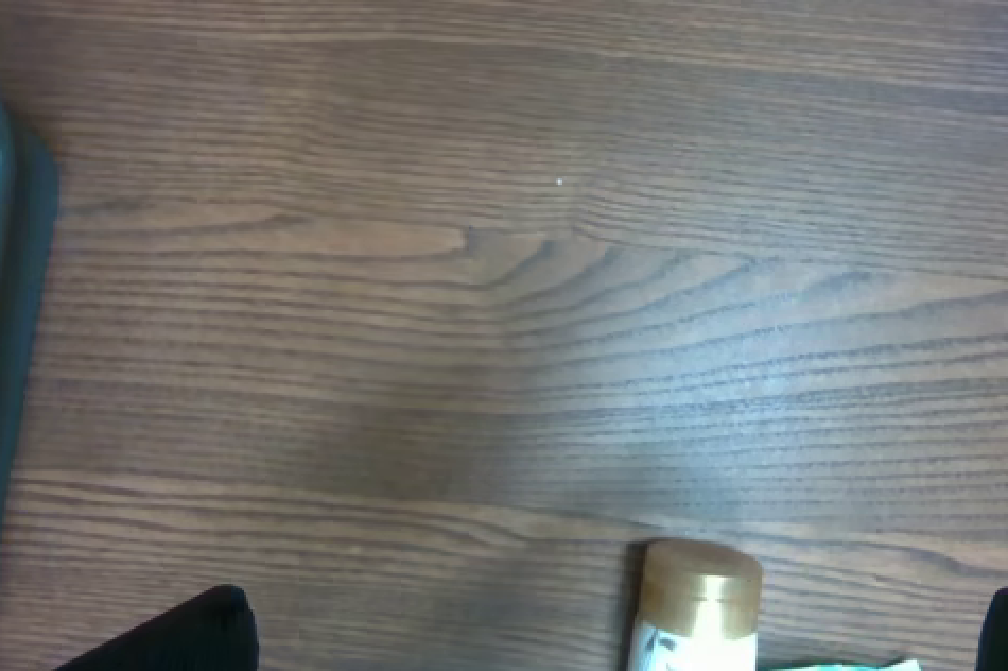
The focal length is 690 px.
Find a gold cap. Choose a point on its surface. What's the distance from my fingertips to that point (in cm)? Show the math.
Where the fingertips would meet: pixel (601, 628), depth ≈ 9.5 cm
Gold cap: pixel (701, 580), depth ≈ 26.0 cm
Ahead = object depth − fingertip depth = 26.0 − 9.5 = 16.5 cm
Right of the fingertips ≈ 3.6 cm
Down from the fingertips ≈ 4.0 cm
Total distance = √(ahead² + right² + down²) = √(16.5² + 3.6² + 4.0²) = 17.4 cm
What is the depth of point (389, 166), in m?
0.312
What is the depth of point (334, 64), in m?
0.313
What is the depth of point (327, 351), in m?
0.306
